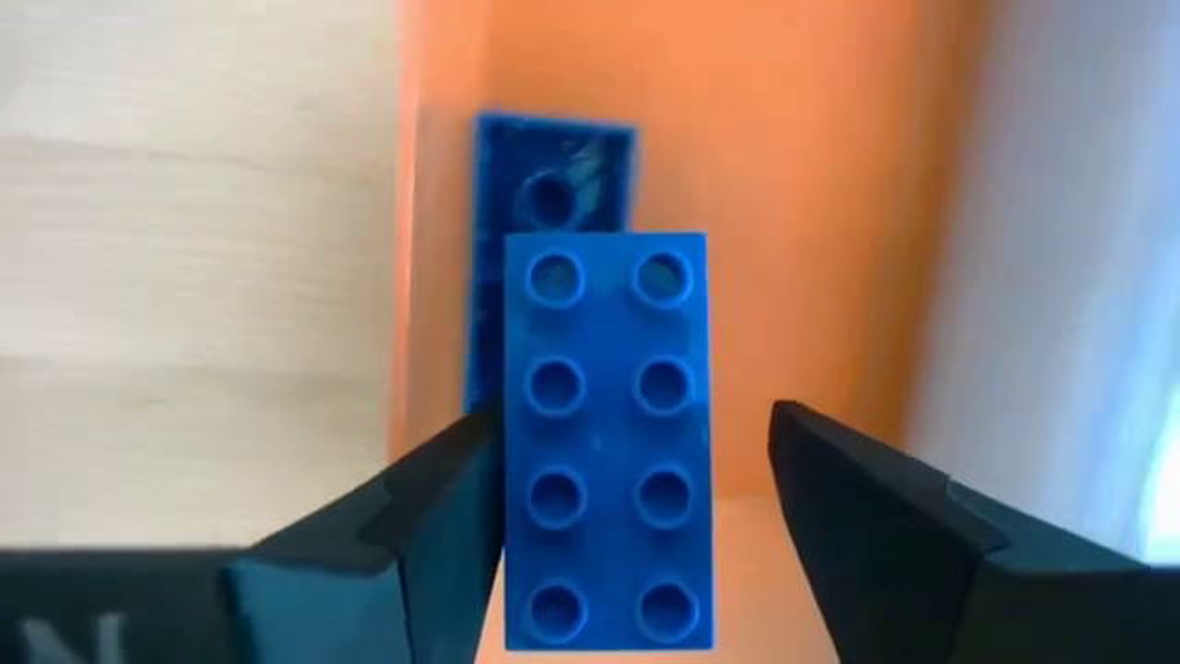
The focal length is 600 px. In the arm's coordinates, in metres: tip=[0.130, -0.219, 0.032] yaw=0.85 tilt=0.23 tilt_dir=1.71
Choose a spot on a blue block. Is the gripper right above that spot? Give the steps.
Blue block: at (607, 439)
Going straight down, the gripper lands at: (645, 432)
Error right in the image ≈ -0.010 m
Error up in the image ≈ 0.006 m
Image right, in the arm's axes = (cos(yaw), sin(yaw)) = (cos(0.85), sin(0.85)) = (0.660, 0.751)
Image up, in the arm's axes = (-sin(yaw), cos(yaw)) = (-0.751, 0.660)
Move = error right × image right + error up × image up = -0.010 × (0.660, 0.751) + 0.006 × (-0.751, 0.660) = (-0.011, -0.004) m
New position = tip + move = (0.130, -0.219) + (-0.011, -0.004) = (0.119, -0.223) m
Length of the move = √((-0.011)² + (-0.004)²) = 0.012 m
Lined up (within 0.02 m)? 0.012 < 0.02, so yes
